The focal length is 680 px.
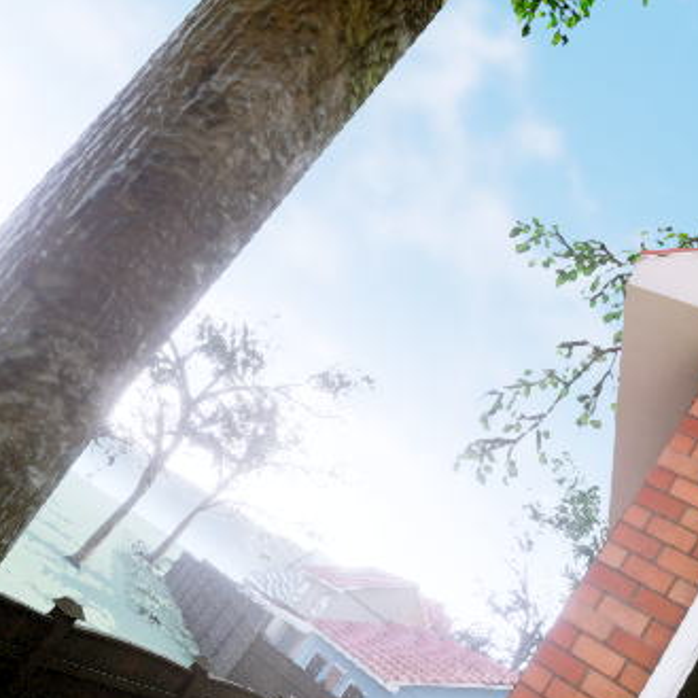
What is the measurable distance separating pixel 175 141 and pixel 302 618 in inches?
1663

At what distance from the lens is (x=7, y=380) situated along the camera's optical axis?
182 centimetres

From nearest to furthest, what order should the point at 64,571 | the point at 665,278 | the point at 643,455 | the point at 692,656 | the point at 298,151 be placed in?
the point at 298,151 → the point at 692,656 → the point at 665,278 → the point at 643,455 → the point at 64,571

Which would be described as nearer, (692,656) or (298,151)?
(298,151)

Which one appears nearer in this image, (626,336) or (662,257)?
(662,257)

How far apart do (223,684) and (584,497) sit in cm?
3744

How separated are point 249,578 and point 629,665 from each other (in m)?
65.8

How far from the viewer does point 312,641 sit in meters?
31.3

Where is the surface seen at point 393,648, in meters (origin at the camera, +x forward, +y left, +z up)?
(27.11, -1.90, -12.83)

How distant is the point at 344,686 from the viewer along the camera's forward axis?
25.5 meters

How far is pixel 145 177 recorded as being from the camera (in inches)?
78.1

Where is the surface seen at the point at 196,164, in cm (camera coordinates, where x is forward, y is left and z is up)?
(202, 41, 48)

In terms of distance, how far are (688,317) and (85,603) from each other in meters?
22.5

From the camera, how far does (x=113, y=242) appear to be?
1.94 meters

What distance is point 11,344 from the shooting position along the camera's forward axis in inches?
72.3

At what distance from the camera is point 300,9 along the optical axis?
2160mm

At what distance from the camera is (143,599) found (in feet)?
102

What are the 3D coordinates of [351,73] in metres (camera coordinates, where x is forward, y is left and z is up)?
(2.28, -0.01, 0.82)

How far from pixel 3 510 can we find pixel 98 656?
6.91m

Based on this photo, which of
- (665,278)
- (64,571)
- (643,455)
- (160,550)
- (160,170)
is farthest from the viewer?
(160,550)

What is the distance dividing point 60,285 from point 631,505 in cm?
292

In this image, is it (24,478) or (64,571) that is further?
(64,571)

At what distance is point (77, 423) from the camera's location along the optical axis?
1.93 metres
